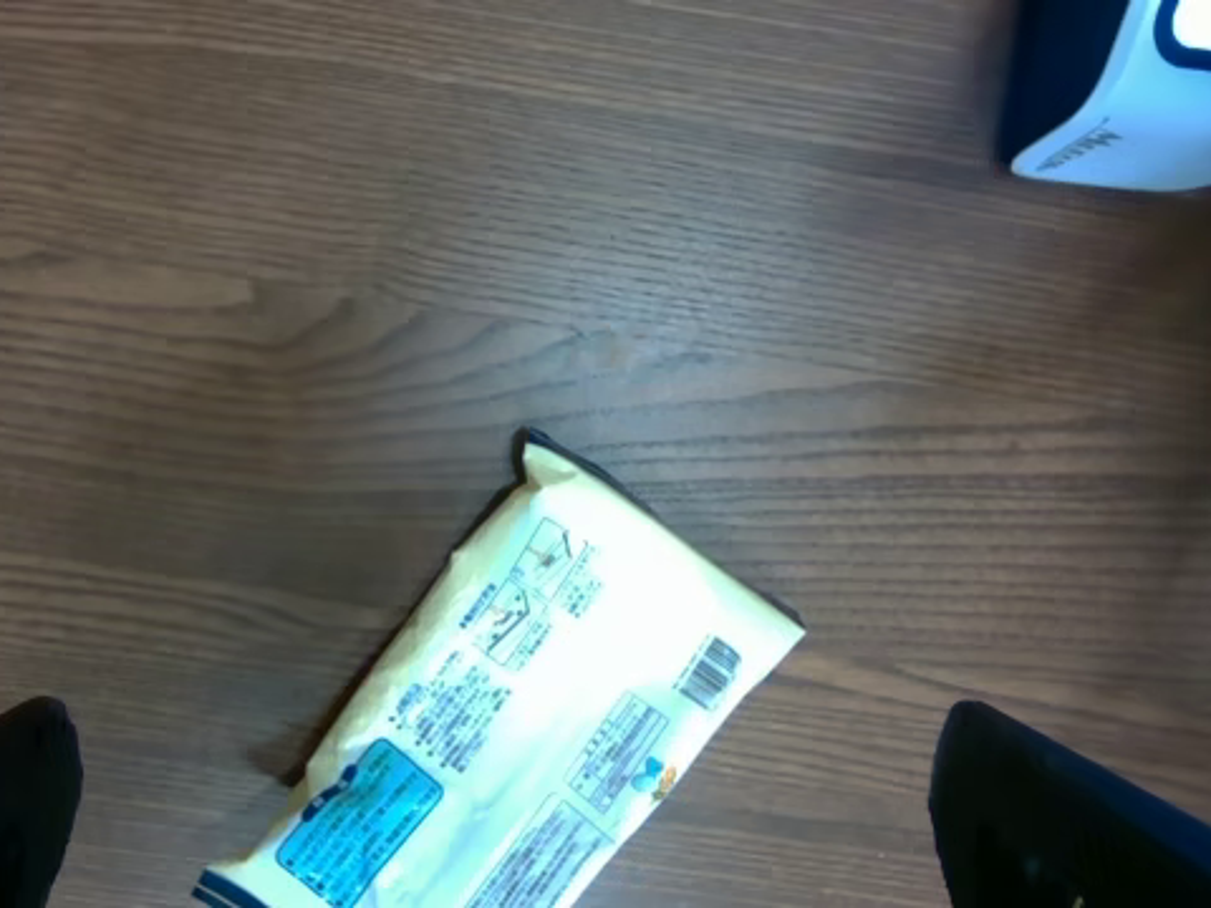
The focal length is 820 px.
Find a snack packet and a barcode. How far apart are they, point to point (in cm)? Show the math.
Snack packet: pixel (581, 651), depth ≈ 31.8 cm
Barcode: pixel (705, 682), depth ≈ 30.9 cm
Offset in the image plane ≈ 4.7 cm
Depth offset = 31.8 - 30.9 = 0.9 cm
Total distance = √(offset in the image plane² + depth offset²) = √(4.7² + 0.9²) = 4.8 cm
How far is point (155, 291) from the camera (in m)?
0.328
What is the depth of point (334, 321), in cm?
33.3
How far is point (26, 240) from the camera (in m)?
0.324
